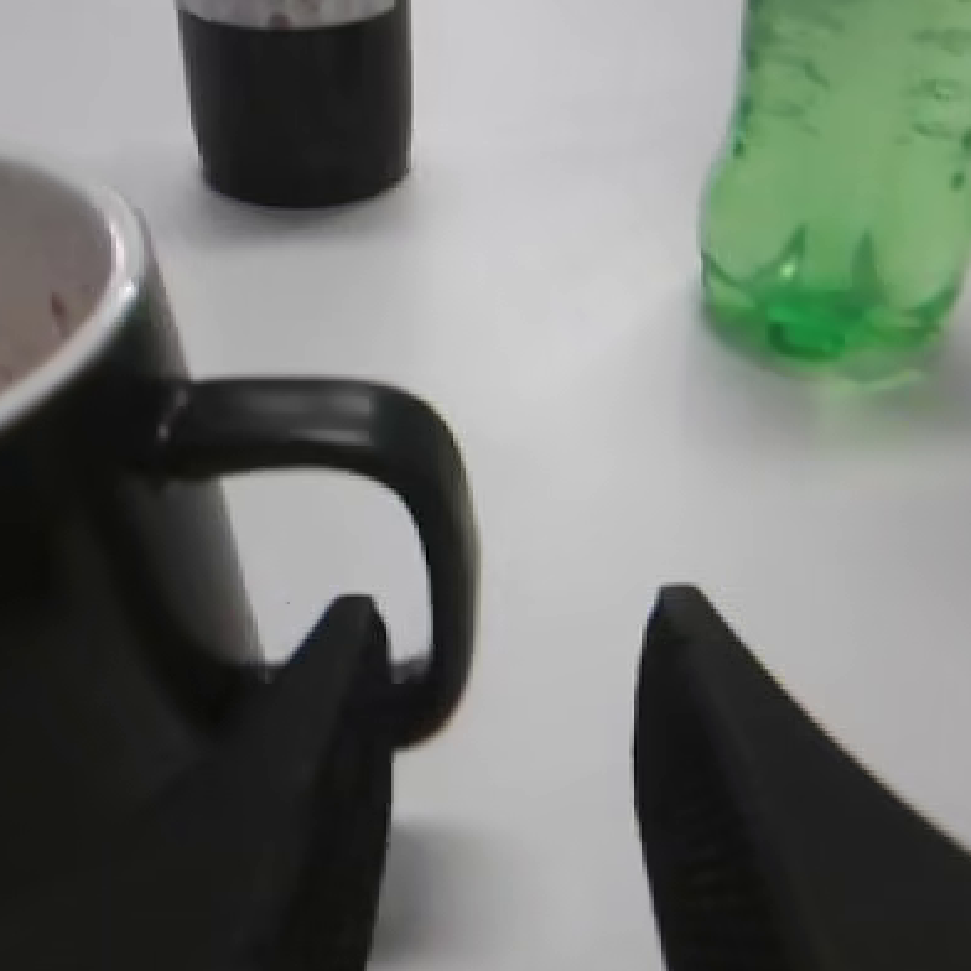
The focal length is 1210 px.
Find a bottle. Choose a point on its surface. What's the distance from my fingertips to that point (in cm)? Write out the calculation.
Where the fingertips would meet: pixel (521, 694), depth ≈ 12.1 cm
Bottle: pixel (293, 3), depth ≈ 28.9 cm
Ahead = object depth − fingertip depth = 28.9 − 12.1 = 16.8 cm
Right of the fingertips ≈ -5.5 cm
Down from the fingertips ≈ -12.9 cm
Straight-line distance = √(ahead² + right² + down²) = √(16.8² + (-5.5)² + (-12.9)²) = 21.9 cm
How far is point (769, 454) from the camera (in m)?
0.245
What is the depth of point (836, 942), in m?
0.067
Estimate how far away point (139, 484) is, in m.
0.123
